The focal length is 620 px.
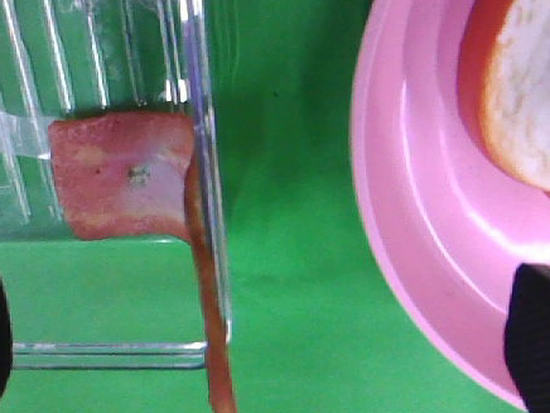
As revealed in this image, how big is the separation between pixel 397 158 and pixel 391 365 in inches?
3.59

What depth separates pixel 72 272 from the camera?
0.215 meters

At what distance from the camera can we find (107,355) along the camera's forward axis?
234 millimetres

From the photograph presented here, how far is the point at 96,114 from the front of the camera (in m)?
0.184

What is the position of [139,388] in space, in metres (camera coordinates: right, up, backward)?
(-0.051, -0.068, -0.241)

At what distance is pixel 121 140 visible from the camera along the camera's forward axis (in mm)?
183

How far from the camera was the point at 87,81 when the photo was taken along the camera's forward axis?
179 mm

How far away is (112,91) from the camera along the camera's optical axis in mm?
180

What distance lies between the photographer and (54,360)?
236 mm

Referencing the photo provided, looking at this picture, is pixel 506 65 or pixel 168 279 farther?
pixel 168 279

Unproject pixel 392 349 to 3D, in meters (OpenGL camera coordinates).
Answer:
(0.041, -0.049, -0.224)

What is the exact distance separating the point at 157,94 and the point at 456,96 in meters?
0.085

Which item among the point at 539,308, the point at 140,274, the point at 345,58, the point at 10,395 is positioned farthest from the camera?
the point at 10,395

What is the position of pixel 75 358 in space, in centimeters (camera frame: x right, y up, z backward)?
(-7.4, -5.5, -23.5)

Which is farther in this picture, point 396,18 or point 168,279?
point 168,279

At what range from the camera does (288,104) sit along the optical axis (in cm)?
17.9

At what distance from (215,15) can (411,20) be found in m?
0.053

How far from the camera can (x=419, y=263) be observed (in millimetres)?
179

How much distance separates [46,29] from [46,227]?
0.066 meters

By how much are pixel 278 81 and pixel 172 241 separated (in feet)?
0.217

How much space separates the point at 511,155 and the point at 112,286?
13.5 cm

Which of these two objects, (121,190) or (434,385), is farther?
(434,385)

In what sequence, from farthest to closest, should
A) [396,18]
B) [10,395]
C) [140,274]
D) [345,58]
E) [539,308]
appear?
[10,395] > [140,274] > [345,58] > [396,18] > [539,308]
